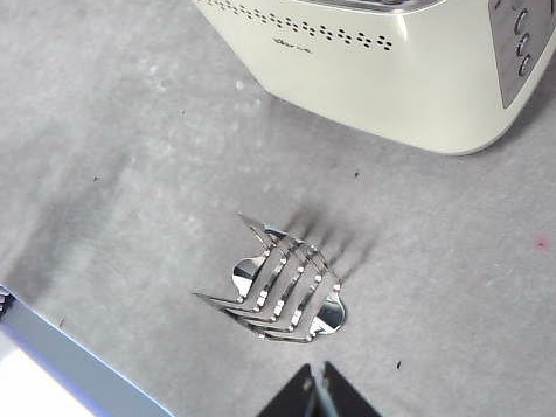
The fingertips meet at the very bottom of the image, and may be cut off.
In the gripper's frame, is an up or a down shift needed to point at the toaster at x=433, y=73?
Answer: Up
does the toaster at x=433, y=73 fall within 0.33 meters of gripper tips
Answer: Yes
